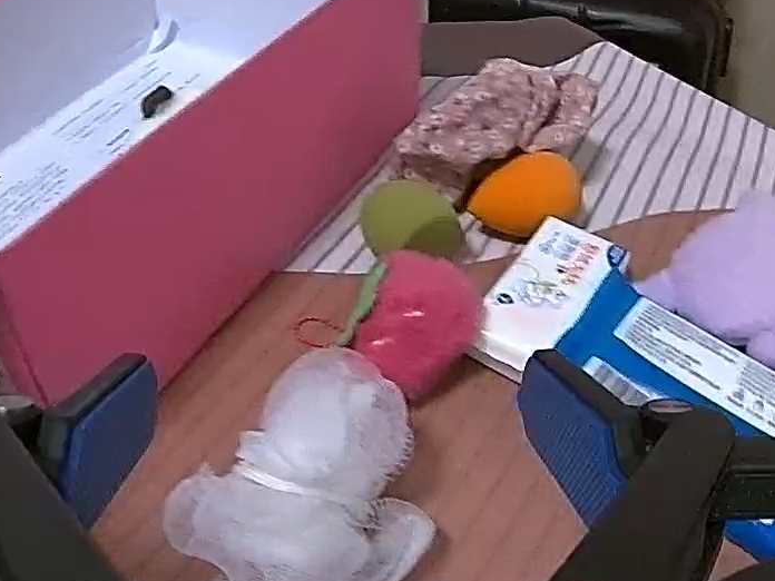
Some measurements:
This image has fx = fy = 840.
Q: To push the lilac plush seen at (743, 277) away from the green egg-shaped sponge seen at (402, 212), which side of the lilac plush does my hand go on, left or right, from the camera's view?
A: left
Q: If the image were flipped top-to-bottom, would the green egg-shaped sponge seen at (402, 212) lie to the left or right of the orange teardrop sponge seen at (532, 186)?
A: left
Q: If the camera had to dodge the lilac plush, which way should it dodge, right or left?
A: left
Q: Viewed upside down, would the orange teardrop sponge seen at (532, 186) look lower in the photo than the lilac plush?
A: yes
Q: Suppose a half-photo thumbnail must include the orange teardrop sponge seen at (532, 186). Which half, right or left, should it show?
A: right
